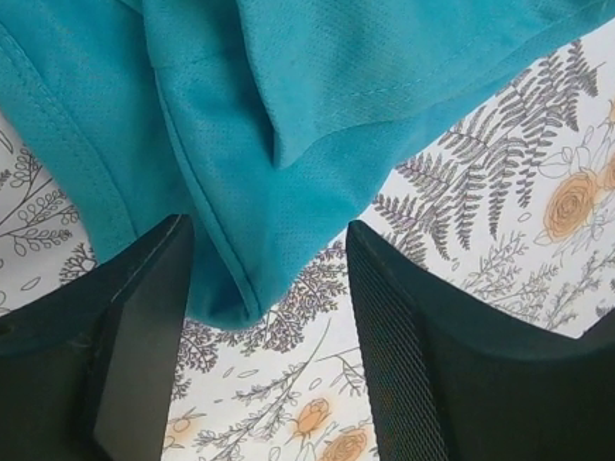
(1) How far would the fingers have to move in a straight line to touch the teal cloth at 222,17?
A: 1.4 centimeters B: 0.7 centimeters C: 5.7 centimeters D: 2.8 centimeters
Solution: C
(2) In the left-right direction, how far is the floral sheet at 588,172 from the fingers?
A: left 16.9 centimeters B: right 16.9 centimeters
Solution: B
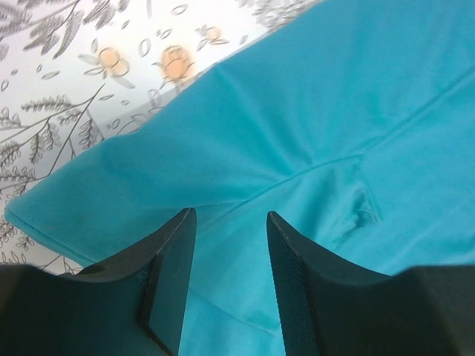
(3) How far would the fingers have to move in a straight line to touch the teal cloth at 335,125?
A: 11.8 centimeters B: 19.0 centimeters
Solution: A
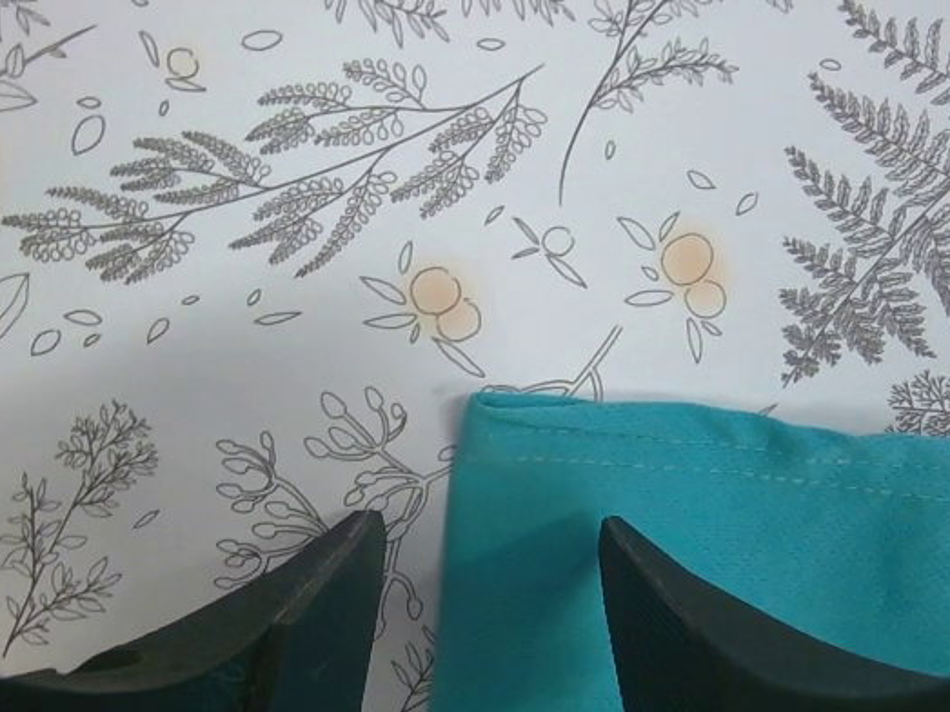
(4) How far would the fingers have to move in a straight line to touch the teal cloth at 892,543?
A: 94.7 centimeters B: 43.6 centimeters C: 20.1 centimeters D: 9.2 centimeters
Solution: D
